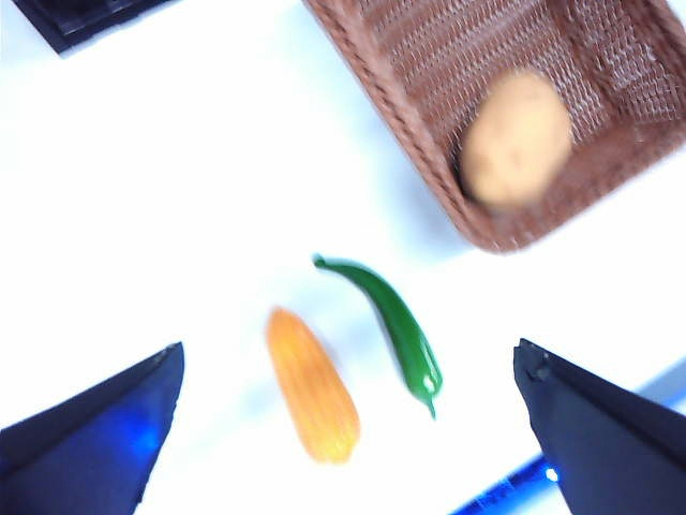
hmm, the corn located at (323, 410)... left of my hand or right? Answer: left
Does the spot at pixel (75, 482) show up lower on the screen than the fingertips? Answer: yes
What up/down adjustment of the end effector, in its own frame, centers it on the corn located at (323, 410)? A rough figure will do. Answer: 16 centimeters down
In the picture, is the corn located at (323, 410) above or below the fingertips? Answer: below
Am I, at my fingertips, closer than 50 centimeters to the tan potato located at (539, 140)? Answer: yes
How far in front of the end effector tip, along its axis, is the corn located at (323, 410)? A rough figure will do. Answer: 19 centimeters
